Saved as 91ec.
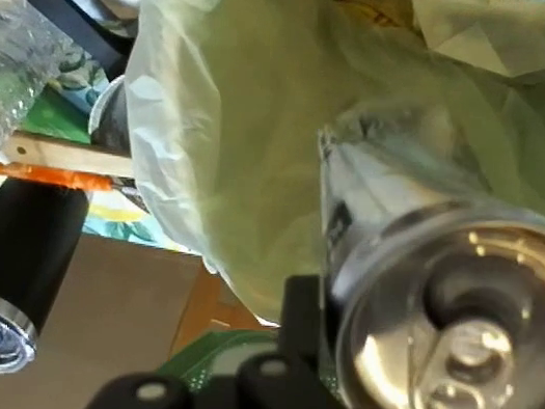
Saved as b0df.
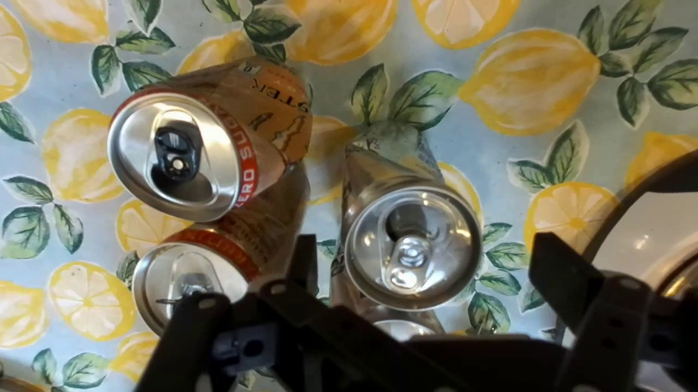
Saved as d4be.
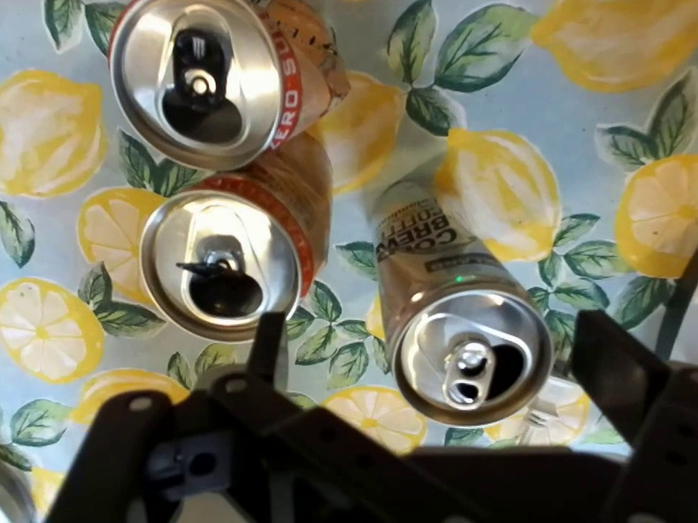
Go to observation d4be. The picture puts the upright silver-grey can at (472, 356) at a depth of 7in.
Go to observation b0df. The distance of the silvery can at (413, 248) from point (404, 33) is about 7in.
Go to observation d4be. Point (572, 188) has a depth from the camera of 12in.
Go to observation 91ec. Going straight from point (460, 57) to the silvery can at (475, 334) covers 13in.
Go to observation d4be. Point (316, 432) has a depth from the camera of 4in.
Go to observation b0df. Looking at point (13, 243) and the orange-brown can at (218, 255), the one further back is point (13, 243).
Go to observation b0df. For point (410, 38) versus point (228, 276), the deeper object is point (410, 38).
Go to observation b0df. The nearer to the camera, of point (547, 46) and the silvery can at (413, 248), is the silvery can at (413, 248).
